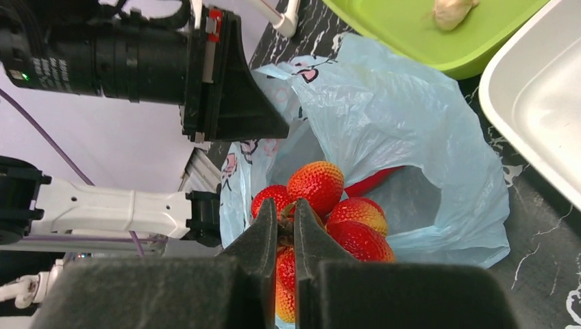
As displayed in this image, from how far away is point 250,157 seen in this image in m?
0.284

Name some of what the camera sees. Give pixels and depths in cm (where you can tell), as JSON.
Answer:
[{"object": "long red pepper", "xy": [373, 181]}, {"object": "bag", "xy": [411, 137], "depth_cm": 22.6}]

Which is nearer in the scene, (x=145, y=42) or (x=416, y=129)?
(x=145, y=42)

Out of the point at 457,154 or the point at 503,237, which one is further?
the point at 503,237

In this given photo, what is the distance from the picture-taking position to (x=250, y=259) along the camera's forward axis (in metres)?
0.077

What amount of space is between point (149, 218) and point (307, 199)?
33.5 centimetres

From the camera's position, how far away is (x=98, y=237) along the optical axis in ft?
2.342

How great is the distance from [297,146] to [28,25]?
21.0cm

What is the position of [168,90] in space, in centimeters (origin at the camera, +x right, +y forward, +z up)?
(-8.9, 21.6, 5.7)

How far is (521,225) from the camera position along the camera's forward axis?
1.014ft

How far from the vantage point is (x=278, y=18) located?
1.986 ft

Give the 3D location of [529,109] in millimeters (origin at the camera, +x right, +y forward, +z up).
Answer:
(264, 325, 65)

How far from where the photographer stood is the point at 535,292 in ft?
0.947

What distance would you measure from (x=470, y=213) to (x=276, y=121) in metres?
0.189

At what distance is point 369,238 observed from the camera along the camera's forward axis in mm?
157

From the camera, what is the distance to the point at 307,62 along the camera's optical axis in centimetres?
25.1

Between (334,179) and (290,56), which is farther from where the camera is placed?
(290,56)

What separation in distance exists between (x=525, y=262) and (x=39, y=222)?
550 mm
